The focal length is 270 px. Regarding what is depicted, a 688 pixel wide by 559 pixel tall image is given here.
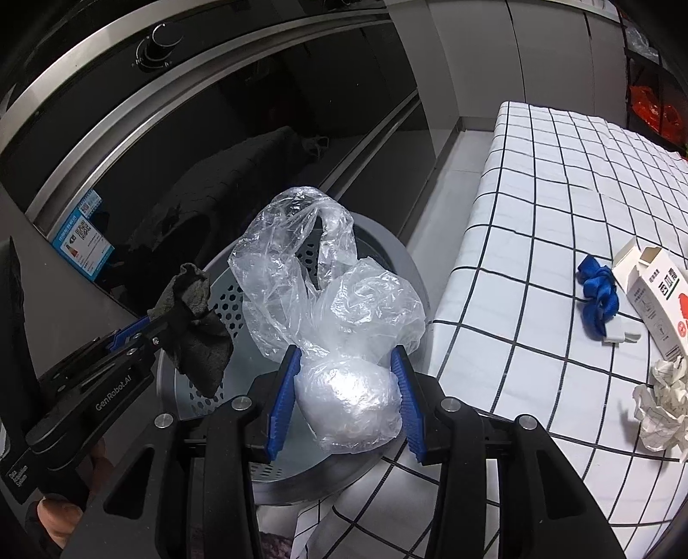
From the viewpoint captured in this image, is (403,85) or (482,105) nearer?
(403,85)

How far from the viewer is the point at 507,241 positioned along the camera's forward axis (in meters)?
0.18

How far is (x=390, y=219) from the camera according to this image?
659mm

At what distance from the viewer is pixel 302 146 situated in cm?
37.0

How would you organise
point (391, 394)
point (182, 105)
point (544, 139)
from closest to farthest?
point (391, 394) → point (182, 105) → point (544, 139)

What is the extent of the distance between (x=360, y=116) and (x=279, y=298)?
0.50m

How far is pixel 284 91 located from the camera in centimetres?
30.3

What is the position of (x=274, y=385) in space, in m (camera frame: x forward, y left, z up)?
(0.088, 0.025, -0.032)

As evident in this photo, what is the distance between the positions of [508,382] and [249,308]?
0.503 ft

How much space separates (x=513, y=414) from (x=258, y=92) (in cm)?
43.8

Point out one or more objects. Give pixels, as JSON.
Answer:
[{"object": "black knob", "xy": [158, 43]}]

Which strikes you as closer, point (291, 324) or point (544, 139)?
point (291, 324)

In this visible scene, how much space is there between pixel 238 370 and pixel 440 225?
733 mm

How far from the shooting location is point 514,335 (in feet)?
0.46

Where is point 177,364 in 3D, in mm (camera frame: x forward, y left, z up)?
(162, 124, -52)

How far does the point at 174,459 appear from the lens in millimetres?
50

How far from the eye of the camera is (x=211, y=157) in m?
0.26

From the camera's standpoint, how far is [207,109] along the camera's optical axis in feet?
0.75
